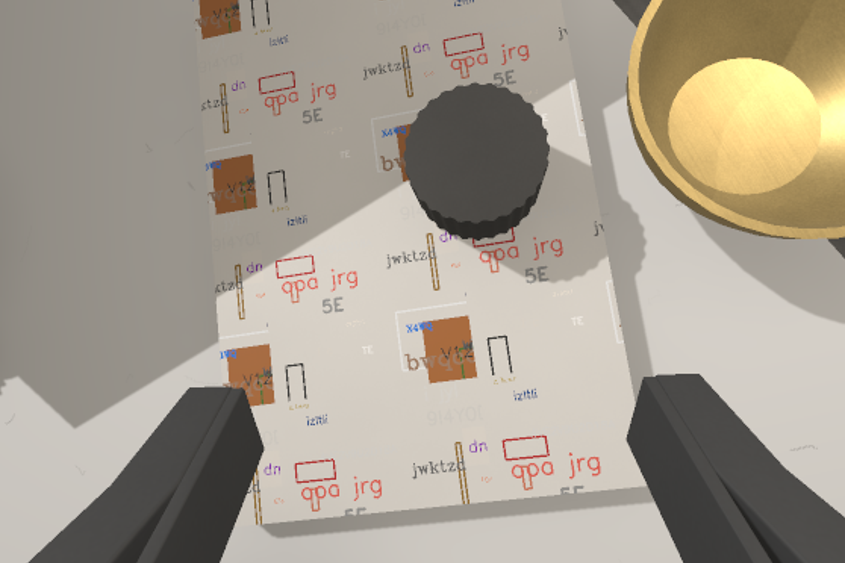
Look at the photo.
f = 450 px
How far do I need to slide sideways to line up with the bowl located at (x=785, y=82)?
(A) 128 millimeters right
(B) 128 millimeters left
(A)
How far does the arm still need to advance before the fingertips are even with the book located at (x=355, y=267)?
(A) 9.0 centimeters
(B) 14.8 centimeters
(A)
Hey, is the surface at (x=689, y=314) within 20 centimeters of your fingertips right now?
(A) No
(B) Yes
(B)
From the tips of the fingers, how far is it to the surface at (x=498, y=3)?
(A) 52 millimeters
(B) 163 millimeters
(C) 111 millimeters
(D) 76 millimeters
(B)
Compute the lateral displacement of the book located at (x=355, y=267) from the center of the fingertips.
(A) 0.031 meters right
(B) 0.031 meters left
(B)
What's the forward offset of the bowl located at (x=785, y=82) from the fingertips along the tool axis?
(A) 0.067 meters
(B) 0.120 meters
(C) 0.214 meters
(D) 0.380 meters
(B)
